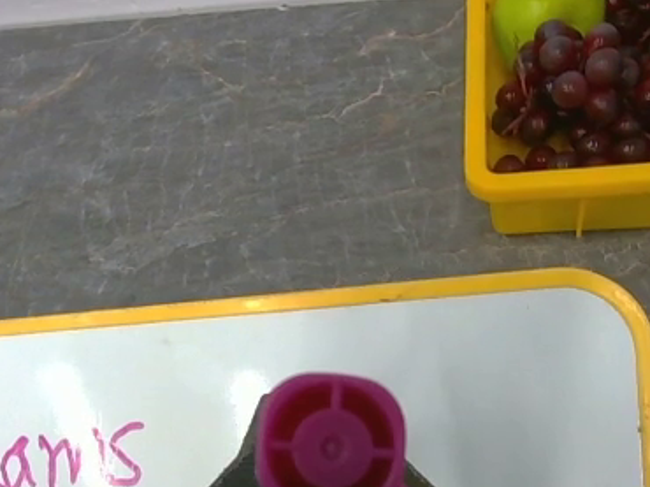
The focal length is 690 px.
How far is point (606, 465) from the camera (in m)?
0.200
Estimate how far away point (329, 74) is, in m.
0.534
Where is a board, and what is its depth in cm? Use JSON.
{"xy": [53, 428], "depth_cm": 24.1}
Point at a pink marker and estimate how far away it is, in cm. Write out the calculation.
Position in the image: (331, 463)
Edge pixels: (257, 458), (404, 458)
Apparent size = 404 - 257 = 147 px
Physical size ~ 1.5 cm
Depth = focal length * physical size / apparent size = 690 * 1.5 / 147 = 7.0 cm
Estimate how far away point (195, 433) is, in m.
0.229
